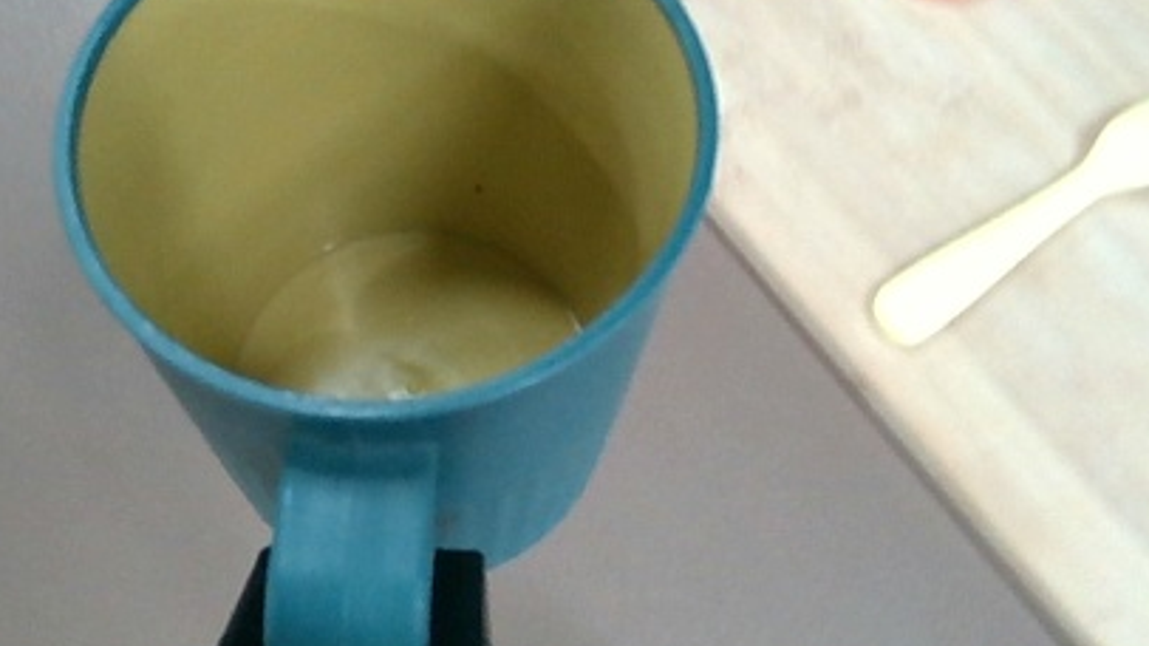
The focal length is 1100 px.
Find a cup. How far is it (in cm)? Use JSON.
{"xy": [386, 131], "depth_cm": 18.9}
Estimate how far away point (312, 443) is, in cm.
12.6
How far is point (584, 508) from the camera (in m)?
0.385
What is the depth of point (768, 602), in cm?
37.6
